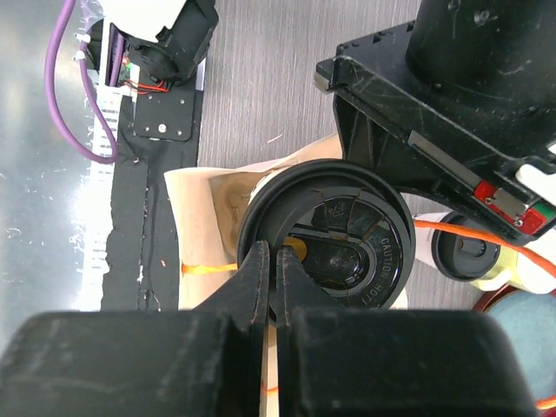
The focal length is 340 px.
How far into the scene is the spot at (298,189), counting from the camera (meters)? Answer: 0.144
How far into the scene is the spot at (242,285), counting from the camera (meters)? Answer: 0.092
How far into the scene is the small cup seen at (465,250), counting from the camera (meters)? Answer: 0.396
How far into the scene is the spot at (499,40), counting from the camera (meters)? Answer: 0.088
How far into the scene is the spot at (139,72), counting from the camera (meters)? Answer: 0.421
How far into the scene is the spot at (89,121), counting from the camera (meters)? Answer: 0.419
